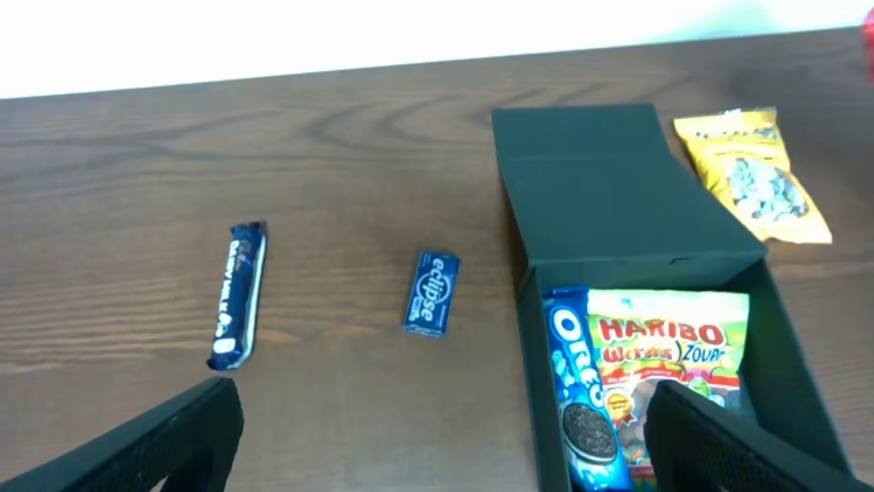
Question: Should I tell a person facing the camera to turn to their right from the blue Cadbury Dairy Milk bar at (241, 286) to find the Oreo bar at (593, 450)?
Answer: no

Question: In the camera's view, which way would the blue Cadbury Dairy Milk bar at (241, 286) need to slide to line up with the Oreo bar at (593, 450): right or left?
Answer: right

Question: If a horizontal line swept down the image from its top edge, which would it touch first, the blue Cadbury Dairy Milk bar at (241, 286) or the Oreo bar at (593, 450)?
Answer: the blue Cadbury Dairy Milk bar

